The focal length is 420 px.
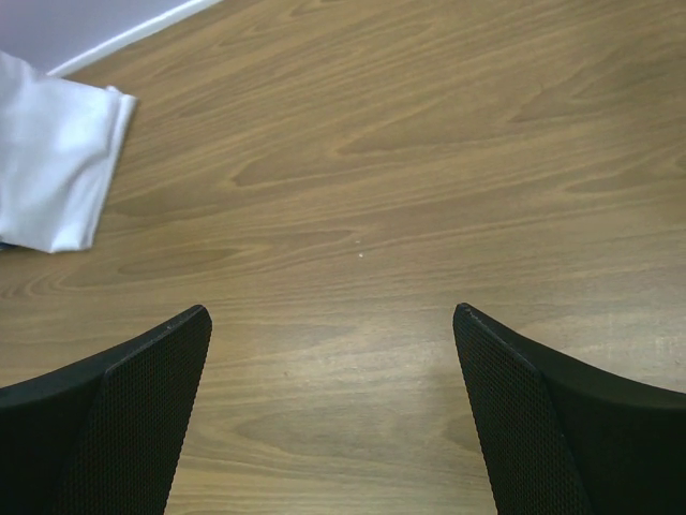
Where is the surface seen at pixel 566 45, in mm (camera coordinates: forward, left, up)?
(284, -151, 146)

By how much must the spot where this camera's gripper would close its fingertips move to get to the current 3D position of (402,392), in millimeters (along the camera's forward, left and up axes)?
(121, -42, -65)

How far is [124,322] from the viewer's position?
400 millimetres

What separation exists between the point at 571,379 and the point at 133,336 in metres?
0.395

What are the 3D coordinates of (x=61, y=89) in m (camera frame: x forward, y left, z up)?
(0.474, 0.325, 0.194)

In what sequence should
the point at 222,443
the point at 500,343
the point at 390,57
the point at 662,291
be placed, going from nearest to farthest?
1. the point at 500,343
2. the point at 662,291
3. the point at 222,443
4. the point at 390,57

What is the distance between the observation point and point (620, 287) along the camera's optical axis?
0.233 meters

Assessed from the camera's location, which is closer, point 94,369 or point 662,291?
point 94,369

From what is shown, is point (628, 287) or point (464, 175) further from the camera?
point (464, 175)

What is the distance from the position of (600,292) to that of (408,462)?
0.151 meters

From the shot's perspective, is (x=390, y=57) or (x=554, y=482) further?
(x=390, y=57)

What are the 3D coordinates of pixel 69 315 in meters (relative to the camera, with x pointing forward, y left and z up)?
(0.440, 0.292, -0.059)

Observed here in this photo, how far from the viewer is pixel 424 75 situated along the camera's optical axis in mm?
327

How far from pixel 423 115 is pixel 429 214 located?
3.18 inches

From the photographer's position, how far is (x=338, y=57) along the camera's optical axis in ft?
1.221

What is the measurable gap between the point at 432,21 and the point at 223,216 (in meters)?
0.241

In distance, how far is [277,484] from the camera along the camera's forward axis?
29.0 cm

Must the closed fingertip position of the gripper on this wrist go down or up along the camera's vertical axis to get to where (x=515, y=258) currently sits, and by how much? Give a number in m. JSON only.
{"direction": "up", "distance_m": 0.021}

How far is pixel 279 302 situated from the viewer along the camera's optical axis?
1.081 ft

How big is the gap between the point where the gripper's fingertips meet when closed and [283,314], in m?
0.182

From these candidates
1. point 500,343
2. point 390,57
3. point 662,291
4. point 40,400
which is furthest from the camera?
point 390,57

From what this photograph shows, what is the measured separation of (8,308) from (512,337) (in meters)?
0.590

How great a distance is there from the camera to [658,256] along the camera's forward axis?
0.229 meters

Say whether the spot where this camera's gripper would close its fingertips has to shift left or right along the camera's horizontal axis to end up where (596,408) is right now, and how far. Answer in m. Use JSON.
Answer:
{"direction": "right", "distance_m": 0.045}

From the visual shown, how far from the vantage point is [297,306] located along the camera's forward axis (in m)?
0.321

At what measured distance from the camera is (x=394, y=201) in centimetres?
30.9

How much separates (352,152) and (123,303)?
26.6 cm
